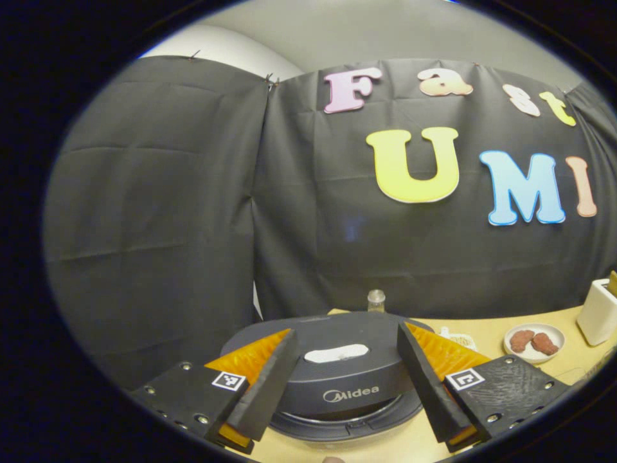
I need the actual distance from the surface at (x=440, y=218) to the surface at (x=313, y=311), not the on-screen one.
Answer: 622 millimeters.
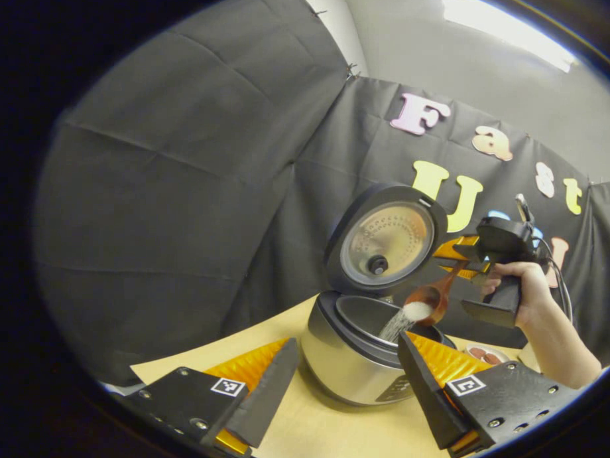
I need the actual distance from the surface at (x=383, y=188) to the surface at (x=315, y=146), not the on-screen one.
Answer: 759 millimeters.
